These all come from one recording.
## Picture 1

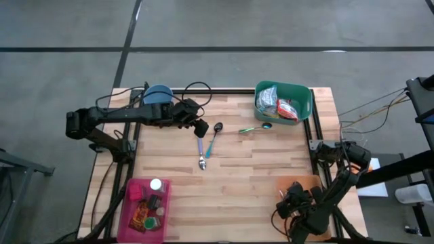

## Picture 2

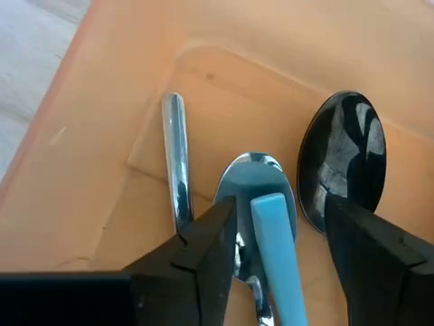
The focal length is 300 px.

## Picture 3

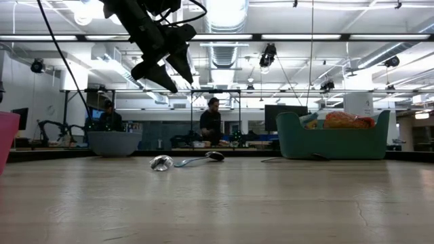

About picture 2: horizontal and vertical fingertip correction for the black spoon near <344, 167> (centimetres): right 2.8; up 0.6
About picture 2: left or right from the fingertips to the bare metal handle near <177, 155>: left
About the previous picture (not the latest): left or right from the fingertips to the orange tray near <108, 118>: left
